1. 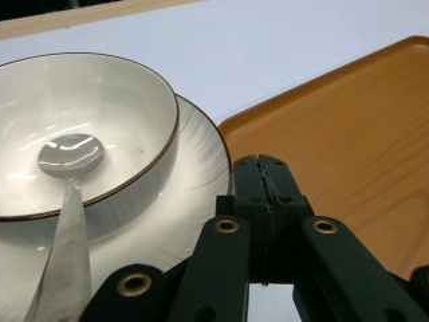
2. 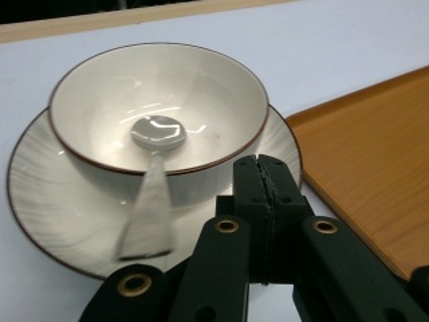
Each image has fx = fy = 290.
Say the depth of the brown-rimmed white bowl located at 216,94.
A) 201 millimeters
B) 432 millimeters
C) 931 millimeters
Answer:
A)
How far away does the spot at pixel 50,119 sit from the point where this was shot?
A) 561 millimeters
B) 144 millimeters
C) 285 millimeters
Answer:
B)
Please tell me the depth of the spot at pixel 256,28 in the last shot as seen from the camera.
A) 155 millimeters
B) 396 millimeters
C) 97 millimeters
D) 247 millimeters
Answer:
B)
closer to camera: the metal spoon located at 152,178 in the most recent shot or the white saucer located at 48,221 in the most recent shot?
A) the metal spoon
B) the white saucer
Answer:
A)
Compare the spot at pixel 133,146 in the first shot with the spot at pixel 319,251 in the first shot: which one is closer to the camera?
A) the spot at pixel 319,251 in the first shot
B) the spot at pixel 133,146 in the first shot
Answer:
A)
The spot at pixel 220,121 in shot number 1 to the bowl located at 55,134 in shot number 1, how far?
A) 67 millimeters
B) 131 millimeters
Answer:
B)
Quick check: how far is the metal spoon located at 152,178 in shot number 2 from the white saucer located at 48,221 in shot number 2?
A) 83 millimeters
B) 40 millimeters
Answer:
A)
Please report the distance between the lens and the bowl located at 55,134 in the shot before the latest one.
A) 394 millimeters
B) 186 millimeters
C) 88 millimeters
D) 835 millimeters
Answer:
B)
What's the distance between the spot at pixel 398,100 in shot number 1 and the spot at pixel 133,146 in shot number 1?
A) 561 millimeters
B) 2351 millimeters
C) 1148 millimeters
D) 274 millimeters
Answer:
D)
